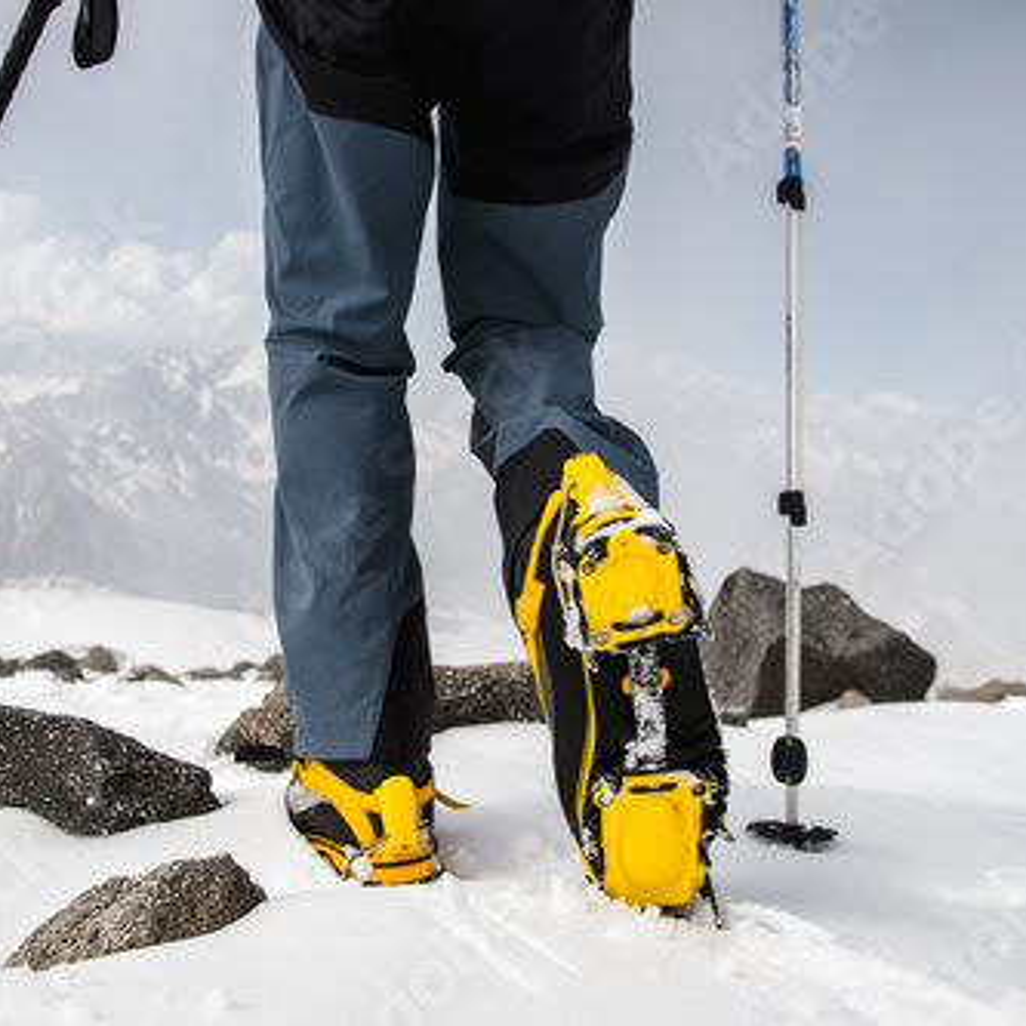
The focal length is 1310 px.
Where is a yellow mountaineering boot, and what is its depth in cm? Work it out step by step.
Position in the image: (623, 688)
Endpoints: (580, 454), (663, 907)
Size in pixels = √((663 - 580)² + (907 - 454)²) = 461 px
Physical size ≈ 31.0 cm
Depth = focal length · physical size / size in pixels = 1310 · 31.0 / 461 = 88.1 cm
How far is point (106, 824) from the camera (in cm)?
120.9
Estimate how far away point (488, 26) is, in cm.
101.1
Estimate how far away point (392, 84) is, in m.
1.028
